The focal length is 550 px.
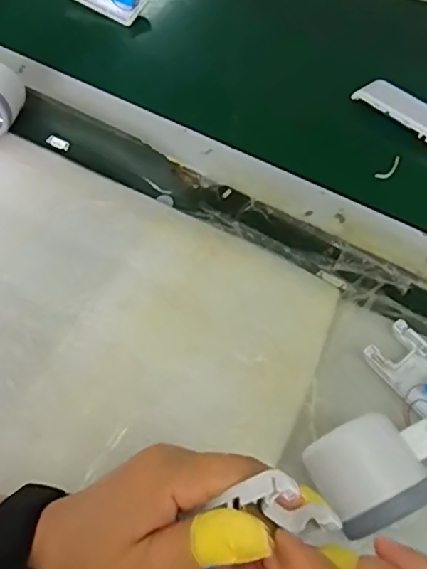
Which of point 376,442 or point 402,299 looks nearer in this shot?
point 376,442

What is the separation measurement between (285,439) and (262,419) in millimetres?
19

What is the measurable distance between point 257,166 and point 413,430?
252 mm

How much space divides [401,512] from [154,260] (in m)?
0.235

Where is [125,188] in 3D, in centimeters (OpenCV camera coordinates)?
(-7.8, -8.5, 47.7)

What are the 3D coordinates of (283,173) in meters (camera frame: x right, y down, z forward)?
(0.061, -0.099, 0.495)

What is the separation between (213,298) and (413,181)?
21.4 centimetres

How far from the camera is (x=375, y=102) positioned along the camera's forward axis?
20.53 inches

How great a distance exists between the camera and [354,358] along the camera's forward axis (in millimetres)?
411

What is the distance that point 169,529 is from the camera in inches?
9.82

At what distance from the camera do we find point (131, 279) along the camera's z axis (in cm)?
42.9

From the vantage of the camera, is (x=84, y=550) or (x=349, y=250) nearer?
(x=84, y=550)

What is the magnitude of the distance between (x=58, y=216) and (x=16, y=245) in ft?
0.140

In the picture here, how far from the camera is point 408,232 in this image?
0.469 metres

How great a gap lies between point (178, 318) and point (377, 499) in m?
0.170

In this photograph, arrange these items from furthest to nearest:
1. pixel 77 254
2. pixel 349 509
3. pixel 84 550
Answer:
pixel 77 254
pixel 349 509
pixel 84 550

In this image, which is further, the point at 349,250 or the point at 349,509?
the point at 349,250

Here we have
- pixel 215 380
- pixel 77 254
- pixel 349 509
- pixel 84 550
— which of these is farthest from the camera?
pixel 77 254

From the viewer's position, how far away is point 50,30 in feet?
2.059

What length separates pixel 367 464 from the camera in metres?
0.327

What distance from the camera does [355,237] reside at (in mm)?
464

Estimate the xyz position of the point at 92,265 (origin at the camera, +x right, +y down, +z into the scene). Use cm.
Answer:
(-9.7, -1.6, 43.6)

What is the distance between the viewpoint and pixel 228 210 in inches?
18.54
